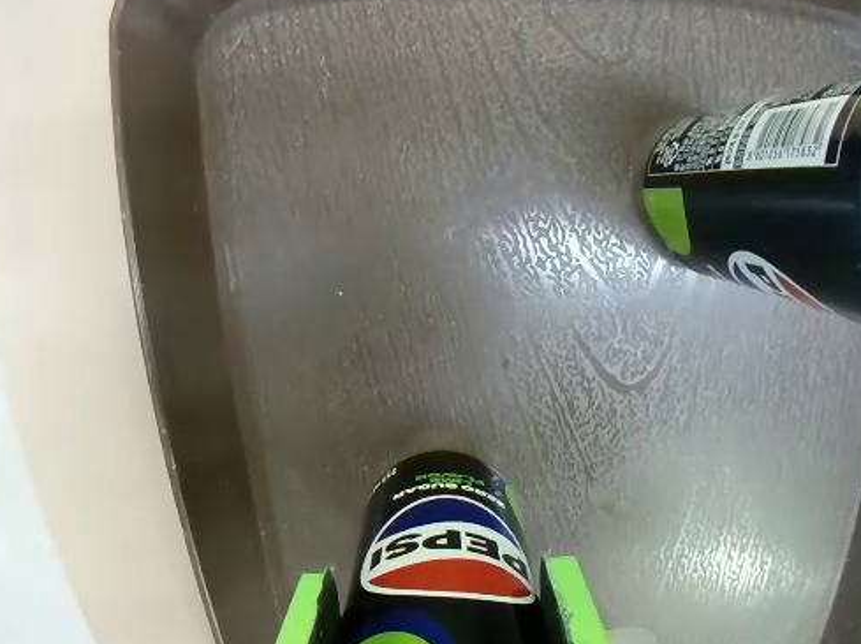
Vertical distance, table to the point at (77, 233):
0.0 centimeters
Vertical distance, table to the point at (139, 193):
2.1 centimeters
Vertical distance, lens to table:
20.1 centimeters
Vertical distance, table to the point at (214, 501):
1.5 centimeters
